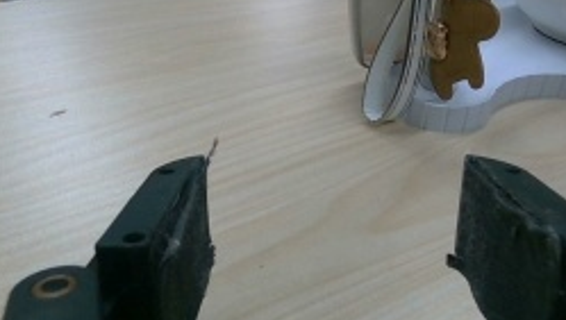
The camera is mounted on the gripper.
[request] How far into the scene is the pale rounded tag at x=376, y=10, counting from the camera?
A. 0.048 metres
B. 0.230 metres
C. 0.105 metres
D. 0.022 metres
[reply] B
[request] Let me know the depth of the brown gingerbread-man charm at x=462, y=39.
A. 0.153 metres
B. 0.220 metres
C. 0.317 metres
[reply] B
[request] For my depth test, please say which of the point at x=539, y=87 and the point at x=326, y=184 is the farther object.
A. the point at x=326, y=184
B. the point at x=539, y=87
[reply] B
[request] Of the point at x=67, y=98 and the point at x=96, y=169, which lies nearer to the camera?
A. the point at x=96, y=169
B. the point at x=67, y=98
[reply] A
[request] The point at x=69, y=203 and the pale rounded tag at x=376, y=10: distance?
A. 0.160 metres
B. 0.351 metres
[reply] A
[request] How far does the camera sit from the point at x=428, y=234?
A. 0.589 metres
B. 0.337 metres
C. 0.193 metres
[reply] C
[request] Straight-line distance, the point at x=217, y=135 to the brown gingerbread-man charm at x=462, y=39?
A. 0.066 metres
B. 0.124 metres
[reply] B
